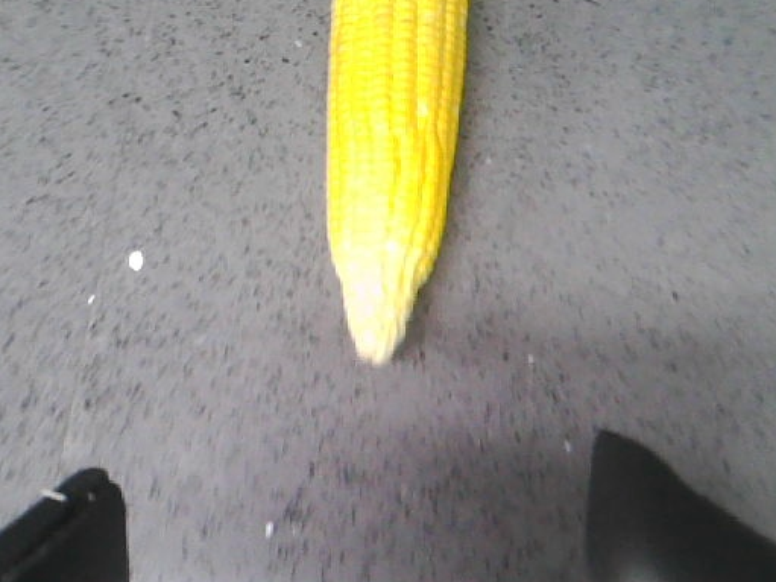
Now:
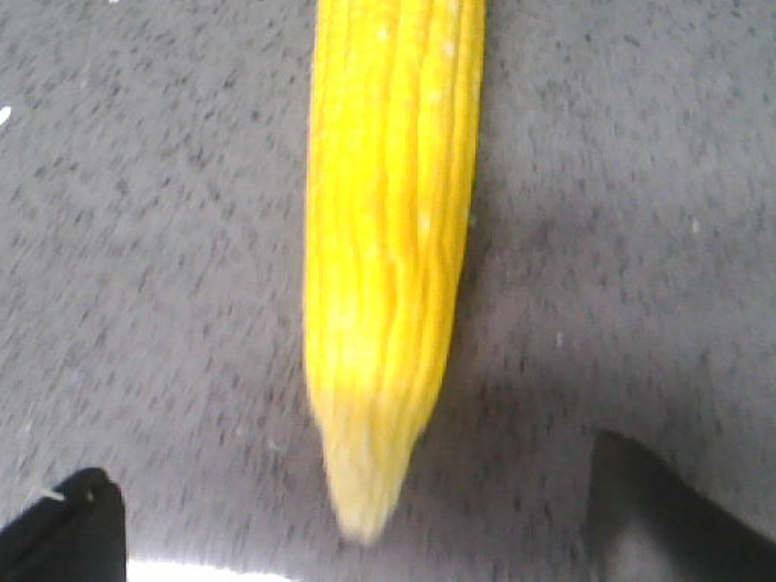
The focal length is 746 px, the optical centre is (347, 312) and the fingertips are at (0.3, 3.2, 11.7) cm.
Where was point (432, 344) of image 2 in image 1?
[429, 205]
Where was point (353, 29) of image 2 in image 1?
out of view
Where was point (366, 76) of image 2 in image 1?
[375, 2]
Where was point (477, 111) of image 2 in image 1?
[464, 36]
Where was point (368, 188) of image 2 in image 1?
[377, 82]
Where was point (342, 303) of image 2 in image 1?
[357, 169]
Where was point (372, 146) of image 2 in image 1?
[381, 52]
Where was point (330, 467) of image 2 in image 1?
[349, 305]
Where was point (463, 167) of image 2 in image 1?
[453, 75]
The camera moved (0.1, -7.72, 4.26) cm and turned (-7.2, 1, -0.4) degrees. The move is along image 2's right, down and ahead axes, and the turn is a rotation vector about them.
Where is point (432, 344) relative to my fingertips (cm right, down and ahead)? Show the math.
Same point in image 1: (429, 205)
Lens distortion: small
With the camera's turn undone = (429, 205) rotated by (7.2, -1, 0.4) degrees = (419, 108)
Shift in y = 108 - 344 = -236 px
Pixels from centre = 108 - 312 = -204 px
Depth = (focal length * move down - pixels from centre * move ahead) / shift = (746 * (-7.72) - (-204) * 4.26) / (-236) = (-5759.12 - (-869.04)) / (-236) = -4890.08 / (-236) = 20.7 cm
Right of the camera = (x - centre x) * depth / focal length = (432 - 347) * 20.7 / 746 = 2.4 cm
Down from the camera = (y - centre y) * depth / focal length = (344 - 312) * 20.7 / 746 = 0.9 cm
Offset = (right, down, depth) - fingertips = (2.4, 0.9, 20.7) - (0.3, 3.2, 11.7) = (2.1, -2.3, 9.0) cm
Between the fingers? no
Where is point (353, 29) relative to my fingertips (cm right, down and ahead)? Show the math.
Same point in image 1: out of view, so can't triangulate
Estimated depth: about 21.3 cm
Right of the camera = (x - centre x) * depth / focal length = (353 - 347) * 21.3 / 746 = 0.2 cm
Down from the camera = (y - centre y) * depth / focal length = (29 - 312) * 21.3 / 746 = -8.1 cm
Offset = (right, down, depth) - fingertips = (0.2, -8.1, 21.3) - (0.3, 3.2, 11.7) = (-0.1, -11.3, 9.6) cm
Between the fingers? no
